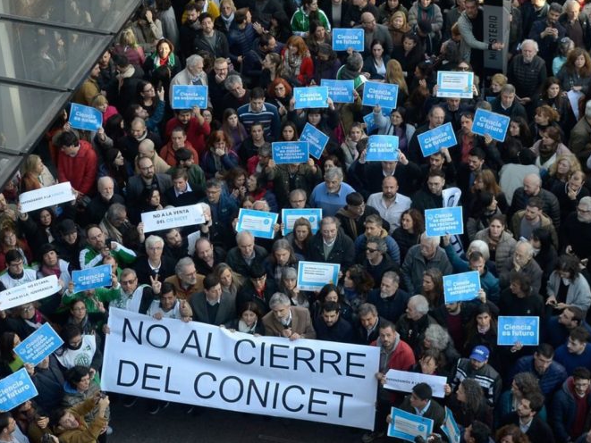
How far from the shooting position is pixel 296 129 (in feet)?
51.3

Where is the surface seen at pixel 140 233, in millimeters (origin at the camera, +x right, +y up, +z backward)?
(-1571, -123, -14164)

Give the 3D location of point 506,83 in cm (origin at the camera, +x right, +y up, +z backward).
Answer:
(246, 161, -1628)

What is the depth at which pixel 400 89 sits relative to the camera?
16.6 meters

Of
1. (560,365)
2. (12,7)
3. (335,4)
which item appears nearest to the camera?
(560,365)

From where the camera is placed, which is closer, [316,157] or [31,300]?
[31,300]

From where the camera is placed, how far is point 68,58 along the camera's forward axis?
1491 centimetres

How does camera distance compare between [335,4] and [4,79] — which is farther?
[335,4]

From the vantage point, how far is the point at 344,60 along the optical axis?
1736cm

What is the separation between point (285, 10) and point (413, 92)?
3084 millimetres

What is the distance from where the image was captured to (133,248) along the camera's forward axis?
14234mm

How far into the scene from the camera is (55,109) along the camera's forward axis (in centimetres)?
1427

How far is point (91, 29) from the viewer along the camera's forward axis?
15.3 metres

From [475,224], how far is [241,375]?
2.95 meters

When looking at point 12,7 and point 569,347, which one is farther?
point 12,7

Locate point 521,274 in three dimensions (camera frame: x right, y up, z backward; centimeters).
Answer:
(211, -50, -1299)

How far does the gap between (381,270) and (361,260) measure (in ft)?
0.96

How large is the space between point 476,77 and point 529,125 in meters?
0.91

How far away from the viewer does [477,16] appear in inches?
687

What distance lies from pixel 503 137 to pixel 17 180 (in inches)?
209

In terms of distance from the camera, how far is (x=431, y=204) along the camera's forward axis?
14.5 m

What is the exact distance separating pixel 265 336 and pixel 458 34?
5.96 metres

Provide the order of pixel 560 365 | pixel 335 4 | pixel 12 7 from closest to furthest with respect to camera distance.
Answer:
pixel 560 365
pixel 12 7
pixel 335 4
